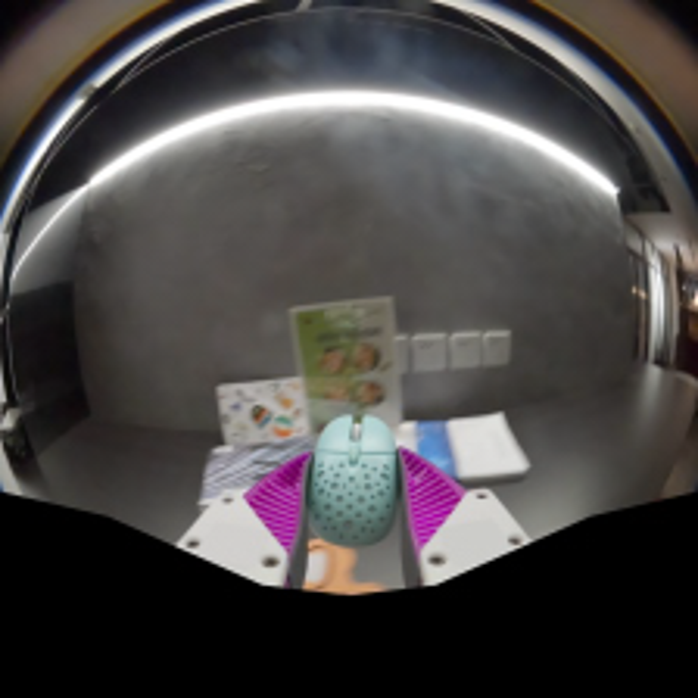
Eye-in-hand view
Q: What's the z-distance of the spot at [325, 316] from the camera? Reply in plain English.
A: The spot at [325, 316] sits about 522 millimetres away.
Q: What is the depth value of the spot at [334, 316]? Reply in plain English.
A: Looks like 522 millimetres.
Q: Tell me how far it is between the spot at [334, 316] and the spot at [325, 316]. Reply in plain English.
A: They're about 18 millimetres apart.
